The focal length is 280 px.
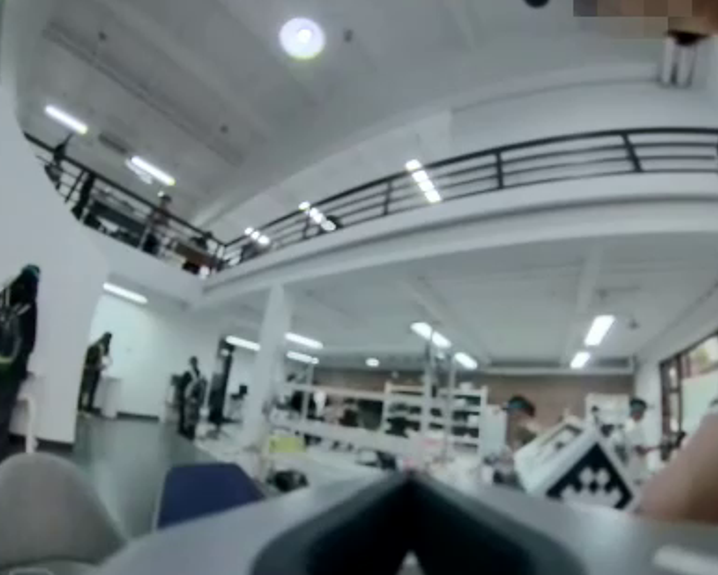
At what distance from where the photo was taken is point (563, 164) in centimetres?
209.1

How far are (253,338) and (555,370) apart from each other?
7850 mm

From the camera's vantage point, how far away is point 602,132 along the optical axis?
1.918 meters

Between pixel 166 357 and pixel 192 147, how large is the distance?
15.396 ft

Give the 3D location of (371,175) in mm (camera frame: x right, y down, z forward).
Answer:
(254, -2595, 6376)

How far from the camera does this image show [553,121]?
8.253ft

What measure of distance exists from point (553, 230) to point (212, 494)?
8.059 feet

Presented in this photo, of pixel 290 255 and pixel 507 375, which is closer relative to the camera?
pixel 290 255

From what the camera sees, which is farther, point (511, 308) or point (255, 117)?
point (255, 117)

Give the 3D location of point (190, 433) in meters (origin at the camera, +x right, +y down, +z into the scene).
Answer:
(-3.370, 2.666, 4.660)

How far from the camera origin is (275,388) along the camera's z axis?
9.935 ft

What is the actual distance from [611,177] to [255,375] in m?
3.976

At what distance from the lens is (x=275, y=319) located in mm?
3294

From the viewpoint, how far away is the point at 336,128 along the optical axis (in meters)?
4.501

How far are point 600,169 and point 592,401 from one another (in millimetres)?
5633

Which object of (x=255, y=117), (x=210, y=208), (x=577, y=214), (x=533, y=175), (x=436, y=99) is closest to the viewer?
(x=577, y=214)

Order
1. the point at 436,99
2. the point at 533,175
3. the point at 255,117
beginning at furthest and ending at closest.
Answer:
the point at 255,117 > the point at 436,99 > the point at 533,175

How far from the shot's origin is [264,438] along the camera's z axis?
2.779m

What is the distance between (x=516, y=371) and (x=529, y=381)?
1.360 feet

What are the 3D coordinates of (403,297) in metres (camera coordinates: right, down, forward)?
(0.638, 0.140, 4.006)

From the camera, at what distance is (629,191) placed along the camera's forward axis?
146.9cm

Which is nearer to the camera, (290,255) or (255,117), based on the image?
(290,255)

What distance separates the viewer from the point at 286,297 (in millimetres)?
3455
